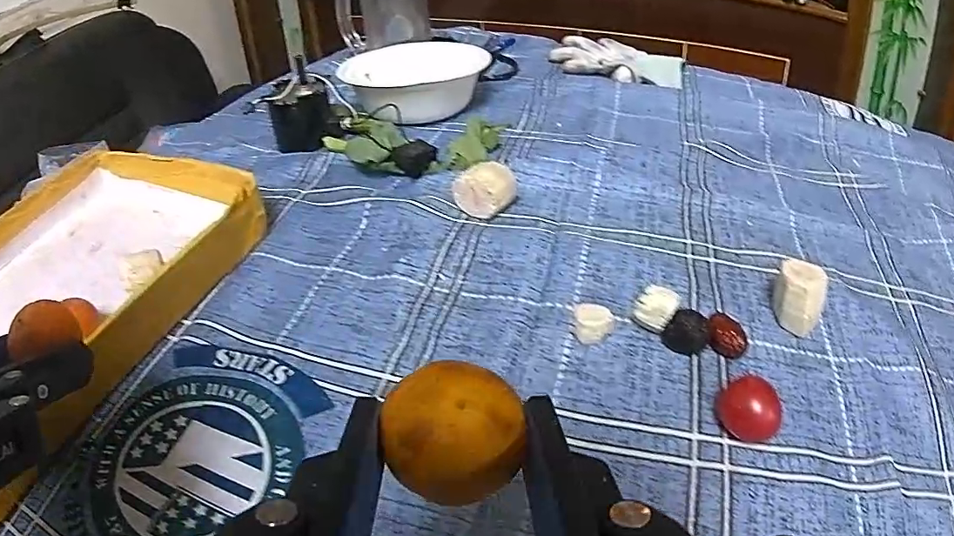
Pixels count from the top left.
<question>If a loop walks image rows from top to bottom, which of the small orange at (85, 307) or the brownish-orange round fruit at (453, 429) does it hit last?</question>
<answer>The brownish-orange round fruit.</answer>
<question>Turn this photo 90° to the right: does the small orange at (85, 307) end up above or below the brownish-orange round fruit at (453, 429)?</question>
<answer>Above.</answer>
<question>To stack the brownish-orange round fruit at (453, 429) on top of the small orange at (85, 307), which way across the picture must the brownish-orange round fruit at (453, 429) be moved, left or right?</question>
<answer>Left.</answer>
<question>Pulled directly away from the camera, would the brownish-orange round fruit at (453, 429) lead the way ahead of the small orange at (85, 307)?</question>
<answer>No.</answer>
